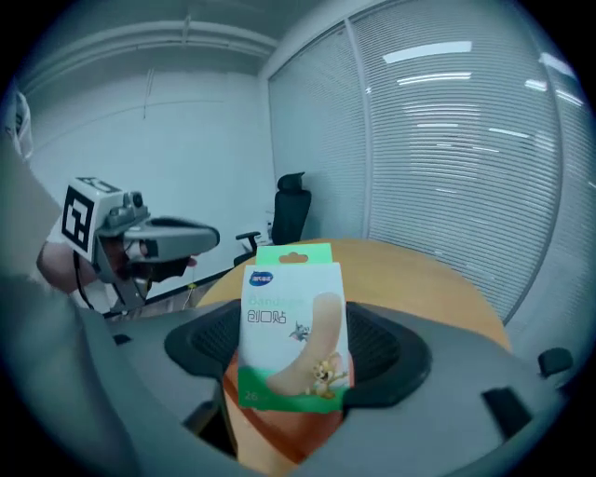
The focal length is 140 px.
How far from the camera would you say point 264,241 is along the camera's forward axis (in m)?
1.691

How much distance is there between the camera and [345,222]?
1052 mm

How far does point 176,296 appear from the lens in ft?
4.563

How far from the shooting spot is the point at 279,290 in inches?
3.23

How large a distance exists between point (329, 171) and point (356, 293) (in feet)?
3.026

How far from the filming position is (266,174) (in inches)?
66.27

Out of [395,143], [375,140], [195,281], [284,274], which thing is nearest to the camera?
[284,274]

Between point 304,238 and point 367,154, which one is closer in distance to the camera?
point 367,154

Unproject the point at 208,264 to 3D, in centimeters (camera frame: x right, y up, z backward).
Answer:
(-116.0, -36.8, -163.0)

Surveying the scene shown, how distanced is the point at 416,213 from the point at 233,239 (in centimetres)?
189.5

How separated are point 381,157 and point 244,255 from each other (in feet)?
4.504

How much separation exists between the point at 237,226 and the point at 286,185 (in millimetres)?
918

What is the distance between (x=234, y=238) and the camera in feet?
5.809

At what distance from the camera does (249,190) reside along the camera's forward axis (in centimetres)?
171.2

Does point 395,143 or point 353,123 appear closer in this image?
point 395,143

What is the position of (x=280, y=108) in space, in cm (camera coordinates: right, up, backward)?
(-17.8, 134.7, -118.4)

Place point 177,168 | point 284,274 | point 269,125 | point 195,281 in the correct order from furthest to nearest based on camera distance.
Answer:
point 195,281 → point 269,125 → point 177,168 → point 284,274

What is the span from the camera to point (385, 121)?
59.6 cm

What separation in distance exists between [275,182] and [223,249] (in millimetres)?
1091

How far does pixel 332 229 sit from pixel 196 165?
5.255 ft

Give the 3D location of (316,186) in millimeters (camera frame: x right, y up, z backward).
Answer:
(161, 426, -1179)

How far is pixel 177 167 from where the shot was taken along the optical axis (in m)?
1.149
